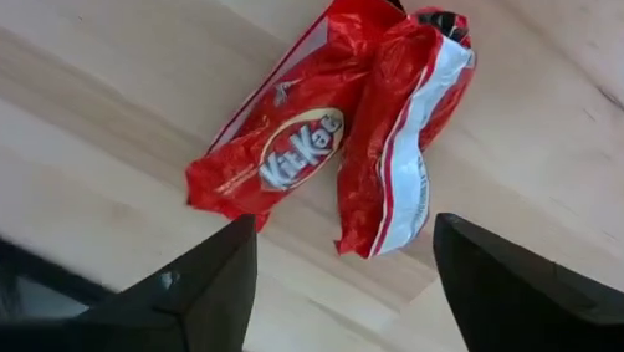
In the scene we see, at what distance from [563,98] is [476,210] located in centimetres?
4.5

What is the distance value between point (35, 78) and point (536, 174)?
0.168m

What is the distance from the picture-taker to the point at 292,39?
4.63 inches

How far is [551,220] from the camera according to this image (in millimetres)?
138

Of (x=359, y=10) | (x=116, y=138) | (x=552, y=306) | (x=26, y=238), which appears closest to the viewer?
(x=552, y=306)

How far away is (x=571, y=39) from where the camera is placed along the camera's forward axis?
0.352 ft

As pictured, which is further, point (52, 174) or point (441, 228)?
point (52, 174)

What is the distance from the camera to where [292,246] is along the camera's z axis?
16.0 cm

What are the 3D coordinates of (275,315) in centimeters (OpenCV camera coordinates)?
(-1.6, 6.2, 18.3)

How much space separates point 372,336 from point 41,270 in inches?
5.97

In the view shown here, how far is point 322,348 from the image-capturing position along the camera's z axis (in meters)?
0.191

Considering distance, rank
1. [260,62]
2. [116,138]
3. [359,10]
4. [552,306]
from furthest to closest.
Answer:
1. [116,138]
2. [260,62]
3. [359,10]
4. [552,306]

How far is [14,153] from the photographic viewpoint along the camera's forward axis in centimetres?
15.3

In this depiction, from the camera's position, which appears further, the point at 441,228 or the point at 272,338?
the point at 272,338

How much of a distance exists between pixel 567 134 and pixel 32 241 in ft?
0.690

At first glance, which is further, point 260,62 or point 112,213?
point 112,213

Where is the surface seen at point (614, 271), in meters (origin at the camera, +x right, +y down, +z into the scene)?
(0.111, 0.035, 0.146)

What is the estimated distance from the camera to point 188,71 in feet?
0.417

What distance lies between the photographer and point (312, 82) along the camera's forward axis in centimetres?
10.4

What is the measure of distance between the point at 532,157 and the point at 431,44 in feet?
0.200

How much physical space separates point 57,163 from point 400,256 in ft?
0.440

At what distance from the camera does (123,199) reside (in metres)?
0.158

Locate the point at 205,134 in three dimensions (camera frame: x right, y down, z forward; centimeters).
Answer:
(-3.6, -1.4, 13.8)
